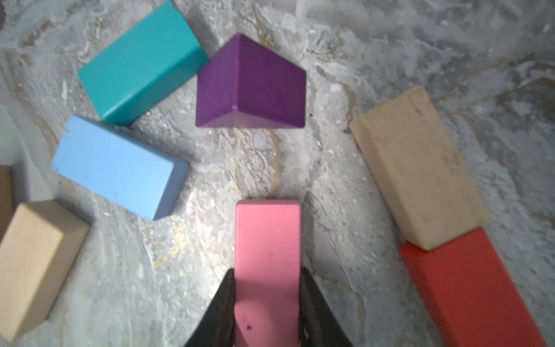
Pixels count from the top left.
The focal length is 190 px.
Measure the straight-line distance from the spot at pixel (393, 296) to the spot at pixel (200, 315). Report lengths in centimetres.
approx. 9.4 cm

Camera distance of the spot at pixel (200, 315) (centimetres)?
approx. 9.8 cm

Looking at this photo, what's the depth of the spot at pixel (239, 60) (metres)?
approx. 0.074 m

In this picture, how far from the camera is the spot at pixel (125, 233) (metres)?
approx. 0.102 m

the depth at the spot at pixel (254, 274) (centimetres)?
approx. 8.2 cm

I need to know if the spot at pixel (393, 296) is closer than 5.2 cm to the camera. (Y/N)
N

